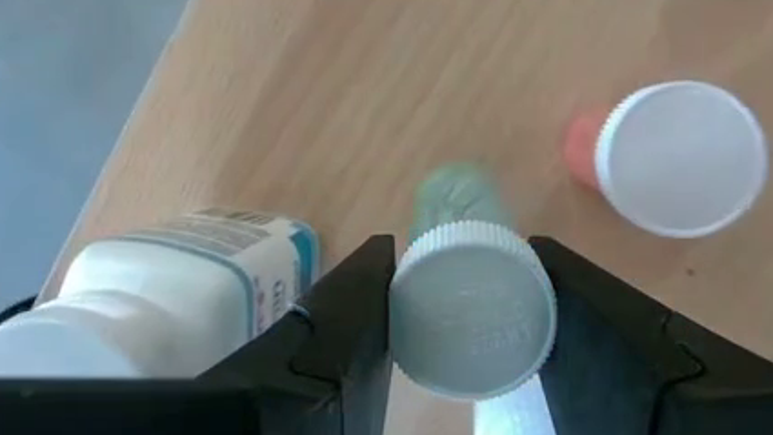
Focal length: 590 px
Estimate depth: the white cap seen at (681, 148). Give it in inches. 3.8 inches, roughly.
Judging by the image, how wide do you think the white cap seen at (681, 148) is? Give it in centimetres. I'd say 2.7 centimetres.
